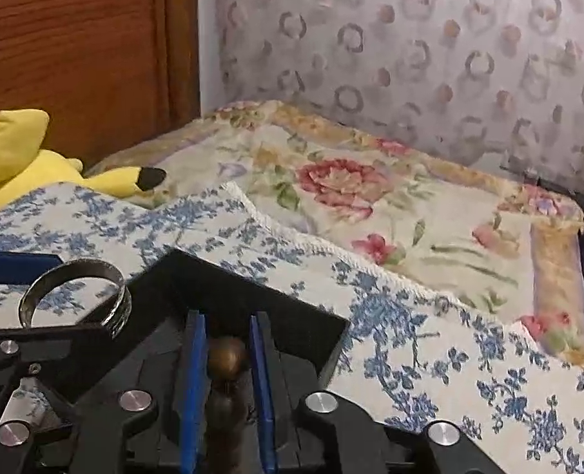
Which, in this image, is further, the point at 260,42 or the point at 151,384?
the point at 260,42

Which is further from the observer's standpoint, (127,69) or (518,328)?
(127,69)

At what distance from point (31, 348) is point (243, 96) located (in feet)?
7.507

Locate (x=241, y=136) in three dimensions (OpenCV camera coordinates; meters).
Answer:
(-0.153, -0.314, 1.205)

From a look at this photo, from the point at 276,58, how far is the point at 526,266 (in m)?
1.708

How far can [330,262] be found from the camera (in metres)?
0.763

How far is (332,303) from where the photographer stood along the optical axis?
31.0 cm

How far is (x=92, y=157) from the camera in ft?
3.441

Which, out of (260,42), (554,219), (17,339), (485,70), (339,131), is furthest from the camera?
(260,42)

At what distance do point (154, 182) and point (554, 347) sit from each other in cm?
84.2

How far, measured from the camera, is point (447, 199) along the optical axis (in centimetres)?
106.2

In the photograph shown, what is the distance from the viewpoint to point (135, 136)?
1200 millimetres

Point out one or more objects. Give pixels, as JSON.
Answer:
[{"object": "dark wooden bead bracelet", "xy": [227, 398]}]

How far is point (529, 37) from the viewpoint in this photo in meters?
1.435

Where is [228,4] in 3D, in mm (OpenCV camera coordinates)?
(-314, -1311, 1941)

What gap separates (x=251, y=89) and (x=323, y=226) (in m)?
1.568

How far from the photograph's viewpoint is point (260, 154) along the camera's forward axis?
1.155 metres

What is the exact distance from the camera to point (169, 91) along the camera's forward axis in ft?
4.237
